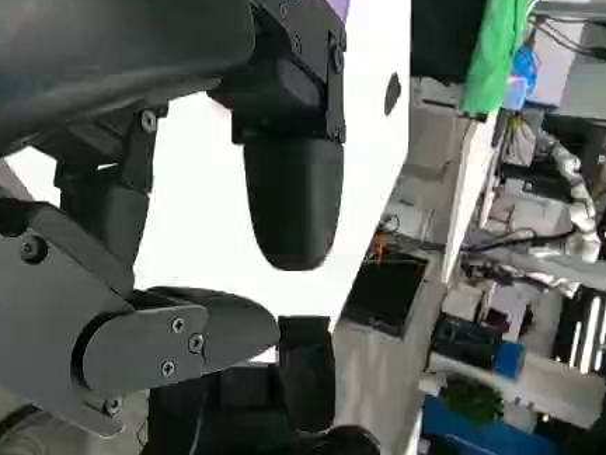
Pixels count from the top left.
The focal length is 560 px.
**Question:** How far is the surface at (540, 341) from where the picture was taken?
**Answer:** About 490.4 cm.

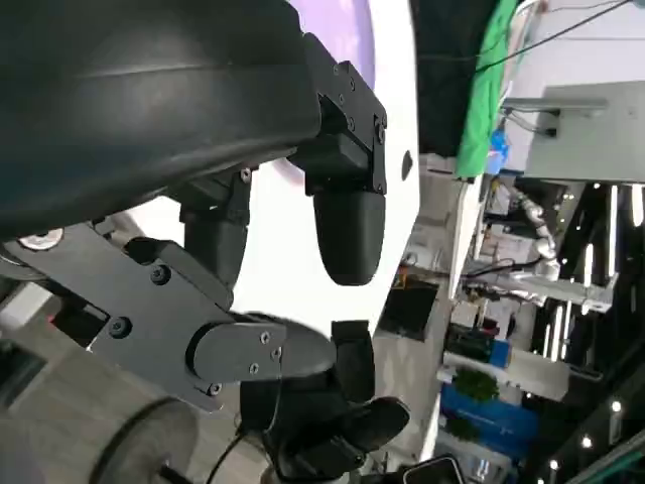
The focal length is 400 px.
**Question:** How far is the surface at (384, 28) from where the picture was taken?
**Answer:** About 50.6 cm.

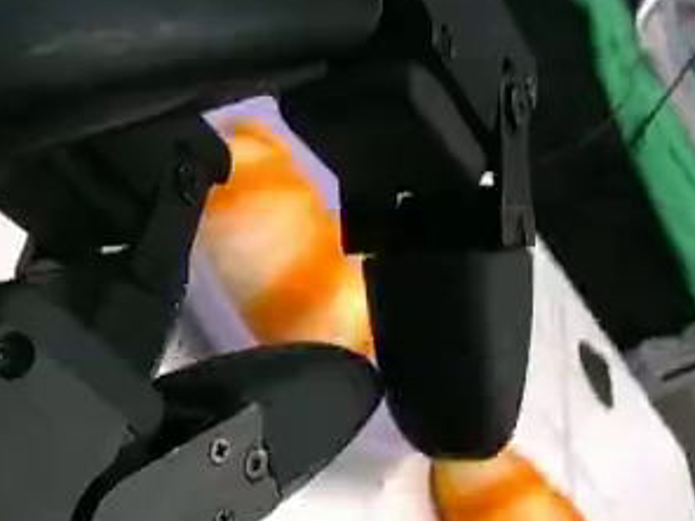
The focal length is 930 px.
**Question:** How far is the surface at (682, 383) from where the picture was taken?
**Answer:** About 107.0 cm.

